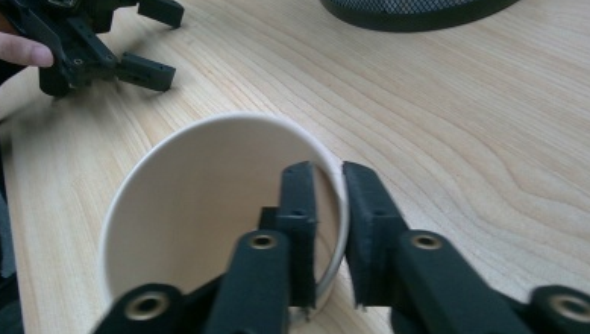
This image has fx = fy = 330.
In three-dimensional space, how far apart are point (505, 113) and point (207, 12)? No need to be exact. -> Looks like 290 millimeters.
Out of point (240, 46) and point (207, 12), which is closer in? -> Point (240, 46) sits closer.
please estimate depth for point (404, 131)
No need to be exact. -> That's 195 millimeters.
